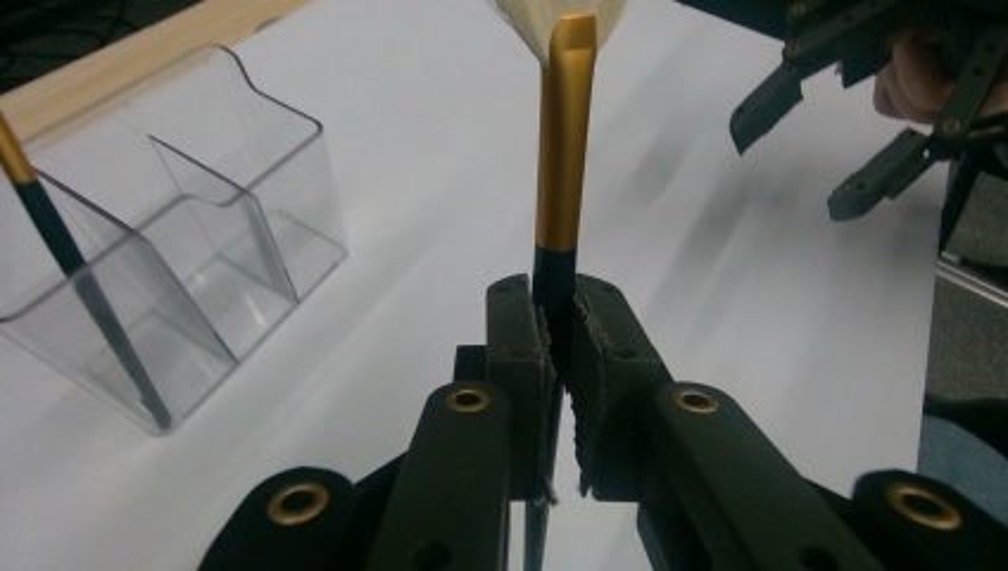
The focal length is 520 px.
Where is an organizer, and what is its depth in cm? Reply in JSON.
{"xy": [186, 174], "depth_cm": 21.9}
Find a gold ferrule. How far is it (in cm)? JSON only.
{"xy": [569, 72], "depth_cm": 7.9}
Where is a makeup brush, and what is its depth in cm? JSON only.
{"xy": [562, 27], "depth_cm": 7.6}
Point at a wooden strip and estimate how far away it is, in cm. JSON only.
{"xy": [46, 101], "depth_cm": 36.0}
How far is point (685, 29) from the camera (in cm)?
46.0
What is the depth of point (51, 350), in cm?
15.7
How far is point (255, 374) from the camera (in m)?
0.244
